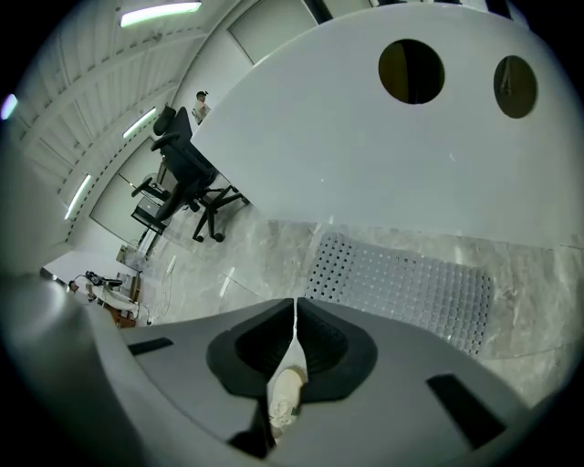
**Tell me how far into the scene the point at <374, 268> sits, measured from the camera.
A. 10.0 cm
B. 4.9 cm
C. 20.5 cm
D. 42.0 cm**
D.

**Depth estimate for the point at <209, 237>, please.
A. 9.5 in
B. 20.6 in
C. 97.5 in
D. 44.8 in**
D.

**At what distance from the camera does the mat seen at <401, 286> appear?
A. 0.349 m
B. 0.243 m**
A.

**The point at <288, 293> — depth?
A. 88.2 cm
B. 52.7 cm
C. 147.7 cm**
B.

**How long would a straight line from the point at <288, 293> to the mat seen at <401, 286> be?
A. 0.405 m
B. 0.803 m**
A.

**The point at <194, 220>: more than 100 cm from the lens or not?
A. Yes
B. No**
A.

